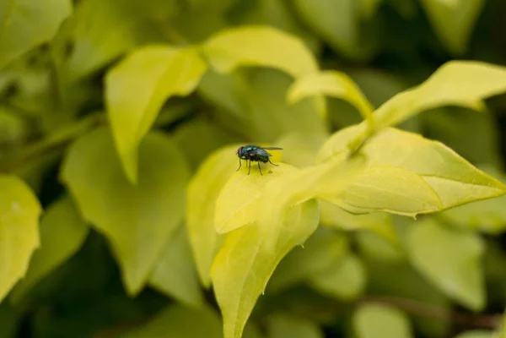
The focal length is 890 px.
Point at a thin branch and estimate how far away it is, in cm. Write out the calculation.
Location: (438, 312)
Edge pixels: (362, 298), (498, 324)
Apparent size = sqrt((498 - 362)^2 + (324 - 298)^2) = 138 px
Real size ≈ 4.3 cm
Depth = focal length * real size / apparent size = 890 * 4.3 / 138 = 27.7 cm
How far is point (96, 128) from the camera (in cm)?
23.0
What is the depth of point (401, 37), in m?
0.323
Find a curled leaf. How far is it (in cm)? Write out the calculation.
Location: (146, 94)
Edge pixels: (115, 144), (176, 48)
Apparent size = sqrt((176 - 115)^2 + (144 - 48)^2) = 114 px
Real size ≈ 2.7 cm
Depth = focal length * real size / apparent size = 890 * 2.7 / 114 = 21.1 cm
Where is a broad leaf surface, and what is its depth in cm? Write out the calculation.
Location: (411, 165)
Edge pixels: (319, 156), (504, 190)
Apparent size = sqrt((504 - 319)^2 + (190 - 156)^2) = 188 px
Real size ≈ 3.6 cm
Depth = focal length * real size / apparent size = 890 * 3.6 / 188 = 17.0 cm
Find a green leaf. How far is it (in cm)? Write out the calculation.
Location: (129, 202)
Edge pixels: (102, 128), (154, 263)
Apparent size = sqrt((154 - 102)^2 + (263 - 128)^2) = 145 px
Real size ≈ 3.6 cm
Depth = focal length * real size / apparent size = 890 * 3.6 / 145 = 22.1 cm
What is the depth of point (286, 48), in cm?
22.8
